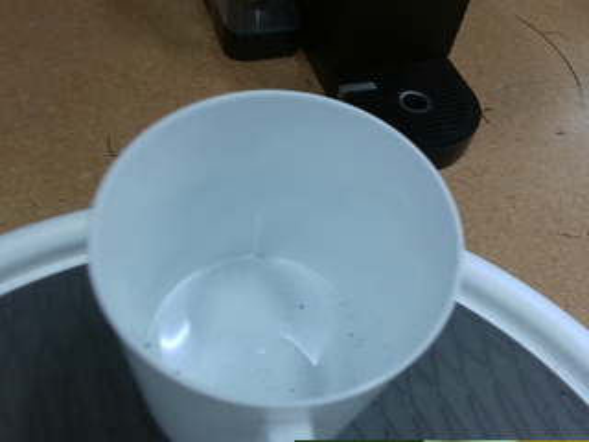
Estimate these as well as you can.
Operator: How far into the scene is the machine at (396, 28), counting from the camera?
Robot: 48.9 centimeters
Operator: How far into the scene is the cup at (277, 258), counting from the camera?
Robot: 18.3 centimeters
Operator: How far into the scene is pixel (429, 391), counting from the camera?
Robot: 17.9 centimeters
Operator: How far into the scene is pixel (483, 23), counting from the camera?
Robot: 63.7 centimeters
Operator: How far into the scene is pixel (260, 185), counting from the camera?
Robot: 15.5 centimeters
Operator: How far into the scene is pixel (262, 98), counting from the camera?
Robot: 12.9 centimeters
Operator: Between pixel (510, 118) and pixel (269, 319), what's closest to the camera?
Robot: pixel (269, 319)
